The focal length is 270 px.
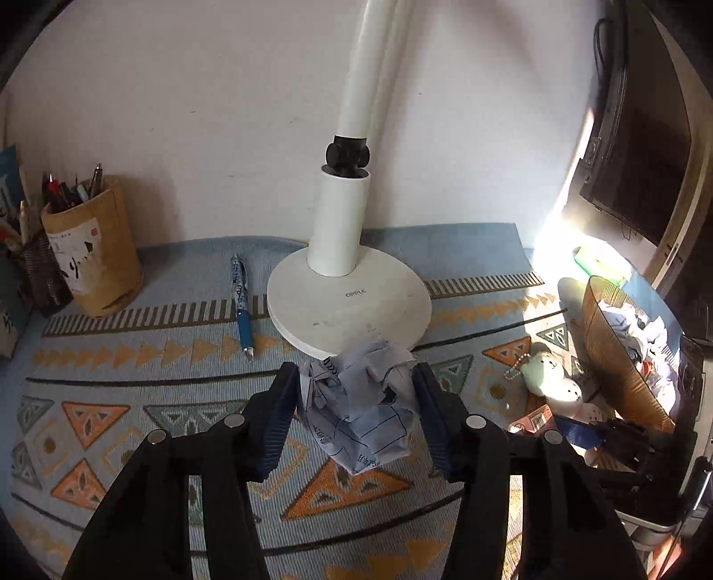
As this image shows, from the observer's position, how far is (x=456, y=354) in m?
0.237

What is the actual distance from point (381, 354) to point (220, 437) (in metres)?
0.068

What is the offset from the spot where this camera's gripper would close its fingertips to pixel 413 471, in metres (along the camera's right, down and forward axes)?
(0.041, 0.082, 0.025)

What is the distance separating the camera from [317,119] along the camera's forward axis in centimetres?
22.9

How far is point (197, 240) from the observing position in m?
0.278

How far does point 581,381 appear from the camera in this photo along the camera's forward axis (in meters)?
0.228

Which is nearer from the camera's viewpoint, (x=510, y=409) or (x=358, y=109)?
(x=358, y=109)

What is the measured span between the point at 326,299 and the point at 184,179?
0.198 meters

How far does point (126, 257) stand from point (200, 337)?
11.9 centimetres

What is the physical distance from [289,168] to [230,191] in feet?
0.223

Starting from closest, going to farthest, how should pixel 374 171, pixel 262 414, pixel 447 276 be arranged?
1. pixel 262 414
2. pixel 374 171
3. pixel 447 276

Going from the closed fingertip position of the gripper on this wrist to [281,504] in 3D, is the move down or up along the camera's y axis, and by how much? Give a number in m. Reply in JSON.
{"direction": "down", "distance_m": 0.090}

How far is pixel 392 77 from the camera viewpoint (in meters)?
0.212

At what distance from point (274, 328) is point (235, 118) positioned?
20.5 centimetres

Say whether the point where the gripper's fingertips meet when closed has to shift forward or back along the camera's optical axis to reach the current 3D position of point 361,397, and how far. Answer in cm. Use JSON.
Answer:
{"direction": "back", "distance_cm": 2.9}

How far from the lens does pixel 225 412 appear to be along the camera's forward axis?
0.166m

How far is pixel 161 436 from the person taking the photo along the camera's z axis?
0.062 metres

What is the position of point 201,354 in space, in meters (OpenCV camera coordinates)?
(-0.124, 0.046, 0.196)

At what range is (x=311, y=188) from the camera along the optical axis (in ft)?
0.922

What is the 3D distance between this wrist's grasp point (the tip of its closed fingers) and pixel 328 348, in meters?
0.076

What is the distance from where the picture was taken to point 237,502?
45mm

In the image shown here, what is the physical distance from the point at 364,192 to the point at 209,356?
7.32 inches

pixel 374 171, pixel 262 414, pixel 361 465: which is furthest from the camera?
pixel 374 171

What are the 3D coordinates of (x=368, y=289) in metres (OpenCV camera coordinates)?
(0.015, -0.008, 0.261)

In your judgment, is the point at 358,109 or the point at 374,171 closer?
the point at 358,109

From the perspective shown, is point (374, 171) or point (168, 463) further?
point (374, 171)

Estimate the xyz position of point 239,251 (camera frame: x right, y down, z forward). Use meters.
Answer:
(-0.129, -0.053, 0.289)
